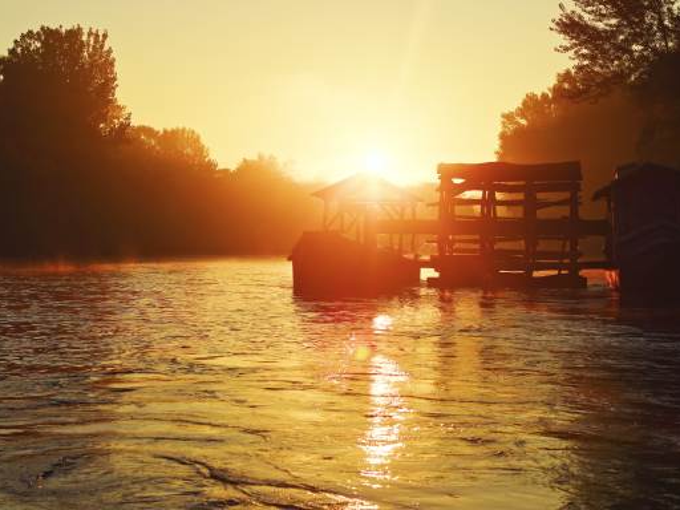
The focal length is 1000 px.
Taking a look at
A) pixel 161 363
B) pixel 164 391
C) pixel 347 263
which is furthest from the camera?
pixel 347 263

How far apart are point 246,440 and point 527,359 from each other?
749 centimetres

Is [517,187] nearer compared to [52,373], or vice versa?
[52,373]

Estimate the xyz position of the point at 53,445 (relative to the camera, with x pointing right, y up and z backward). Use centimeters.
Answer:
(-250, -167, -882)

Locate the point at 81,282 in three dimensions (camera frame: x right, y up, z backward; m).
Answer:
(-10.14, -1.07, -39.57)

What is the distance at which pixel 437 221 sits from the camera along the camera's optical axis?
39825 millimetres

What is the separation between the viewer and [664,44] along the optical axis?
1627 inches

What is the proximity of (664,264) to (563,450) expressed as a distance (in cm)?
2369

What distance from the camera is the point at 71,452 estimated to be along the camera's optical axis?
853cm

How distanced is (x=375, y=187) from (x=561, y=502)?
132 feet

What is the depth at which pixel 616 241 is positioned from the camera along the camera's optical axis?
107 ft

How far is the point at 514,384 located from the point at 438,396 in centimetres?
144

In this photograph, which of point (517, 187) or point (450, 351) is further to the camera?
point (517, 187)

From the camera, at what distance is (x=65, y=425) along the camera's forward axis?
9817 mm

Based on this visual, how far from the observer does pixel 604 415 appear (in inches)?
410

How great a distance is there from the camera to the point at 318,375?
13.7 meters

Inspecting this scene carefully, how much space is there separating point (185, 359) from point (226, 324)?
655 centimetres

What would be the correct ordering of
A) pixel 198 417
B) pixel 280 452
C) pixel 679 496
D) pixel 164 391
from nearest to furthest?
pixel 679 496 < pixel 280 452 < pixel 198 417 < pixel 164 391

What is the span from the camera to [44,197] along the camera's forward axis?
76.3m

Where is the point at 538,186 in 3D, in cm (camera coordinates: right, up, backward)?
(769, 265, -3861)

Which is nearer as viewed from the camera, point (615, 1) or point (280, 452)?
point (280, 452)

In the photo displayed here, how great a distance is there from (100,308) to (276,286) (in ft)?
47.7

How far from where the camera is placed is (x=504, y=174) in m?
38.4
